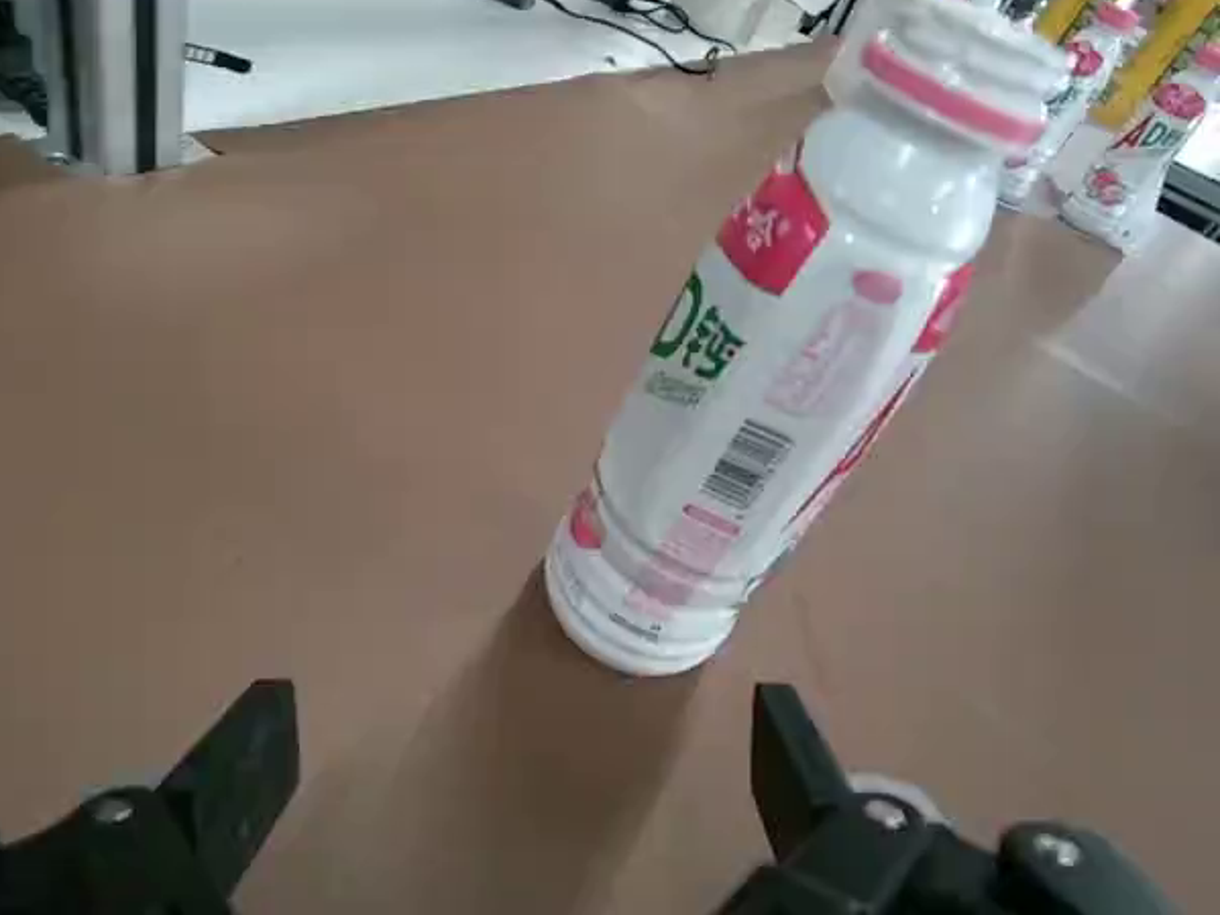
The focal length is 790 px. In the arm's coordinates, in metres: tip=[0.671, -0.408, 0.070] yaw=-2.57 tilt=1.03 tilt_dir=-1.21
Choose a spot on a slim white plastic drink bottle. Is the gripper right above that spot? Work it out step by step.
Slim white plastic drink bottle: pixel (772, 375)
Spot straight below the gripper: (452, 837)
Gap right in the picture ≈ 0.041 m
Gap up in the picture ≈ 0.063 m
Picture right, in the arm's axes = (cos(yaw), sin(yaw)) = (cos(-2.57), sin(-2.57)) = (-0.841, -0.541)
Picture up, in the arm's axes = (-sin(yaw), cos(yaw)) = (0.541, -0.841)
Move = gap right × picture right + gap up × picture up = 0.041 × (-0.841, -0.541) + 0.063 × (0.541, -0.841) = (0.000, -0.075) m
Target = tip + move = (0.671, -0.408) + (0.000, -0.075) = (0.671, -0.483) m
Distance to move = √(0.000² + (-0.075)²) = 0.075 m
Lined up (within 0.02 m)? 0.075 ≥ 0.02, so no
